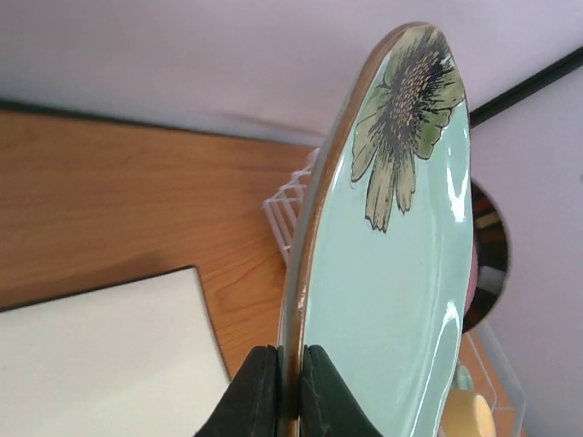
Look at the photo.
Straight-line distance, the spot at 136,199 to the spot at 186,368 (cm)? 16.0 cm.
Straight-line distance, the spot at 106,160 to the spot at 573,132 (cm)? 90.7 cm.
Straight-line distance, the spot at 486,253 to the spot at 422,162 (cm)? 29.9 cm.
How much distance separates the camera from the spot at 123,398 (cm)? 26.5 cm.
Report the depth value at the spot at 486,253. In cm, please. 42.7 cm.
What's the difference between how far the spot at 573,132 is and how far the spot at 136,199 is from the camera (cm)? 47.0 cm.
